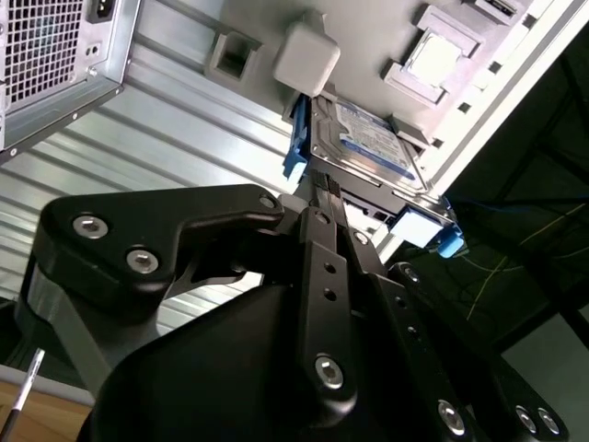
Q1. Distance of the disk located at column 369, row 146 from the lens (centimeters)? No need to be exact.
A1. Approx. 25 cm

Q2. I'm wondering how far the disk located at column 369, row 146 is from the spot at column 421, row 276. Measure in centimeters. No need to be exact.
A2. Approx. 15 cm

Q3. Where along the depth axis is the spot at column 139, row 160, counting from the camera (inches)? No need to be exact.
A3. Approx. 15 in

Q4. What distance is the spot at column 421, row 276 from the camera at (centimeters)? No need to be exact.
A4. Approx. 12 cm

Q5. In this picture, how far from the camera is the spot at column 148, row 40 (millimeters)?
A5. Approx. 318 mm

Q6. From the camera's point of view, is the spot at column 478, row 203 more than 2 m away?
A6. No

